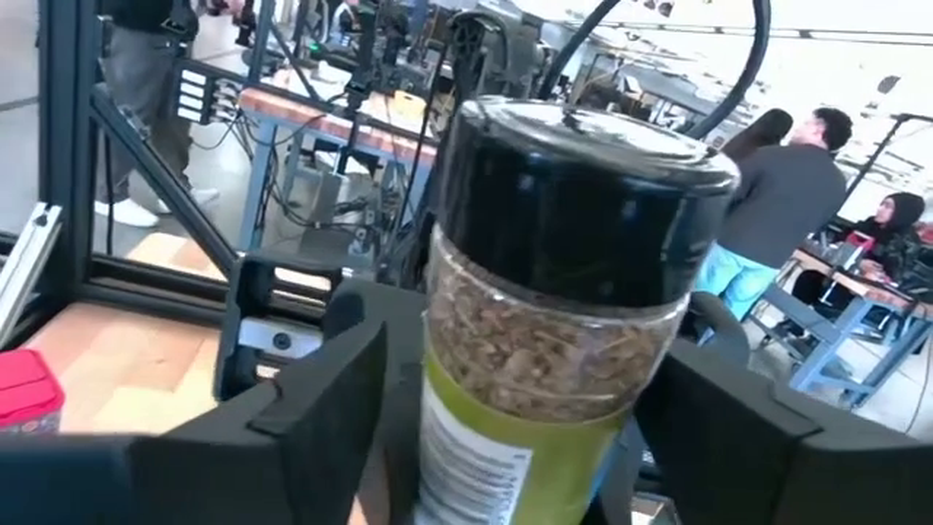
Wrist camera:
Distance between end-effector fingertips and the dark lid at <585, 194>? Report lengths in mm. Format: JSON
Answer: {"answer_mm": 55}
